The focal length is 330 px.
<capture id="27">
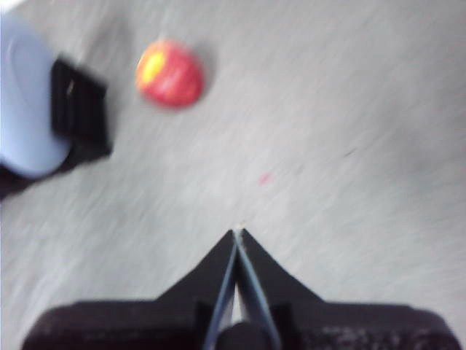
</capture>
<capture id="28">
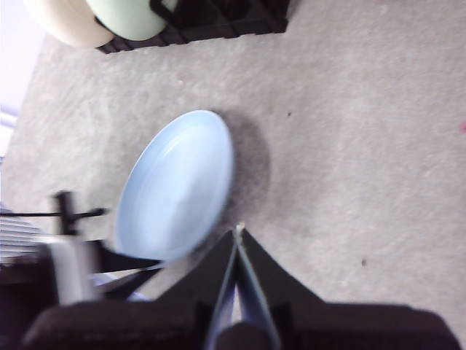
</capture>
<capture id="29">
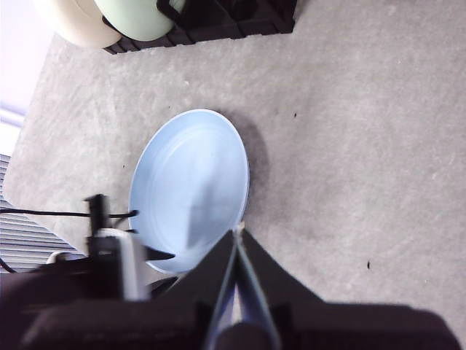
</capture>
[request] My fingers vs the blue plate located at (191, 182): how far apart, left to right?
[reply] 2.4 inches left
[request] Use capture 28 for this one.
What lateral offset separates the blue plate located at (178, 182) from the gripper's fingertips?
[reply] 3.1 inches left
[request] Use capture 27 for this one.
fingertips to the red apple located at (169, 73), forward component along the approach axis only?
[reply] approx. 10.1 inches
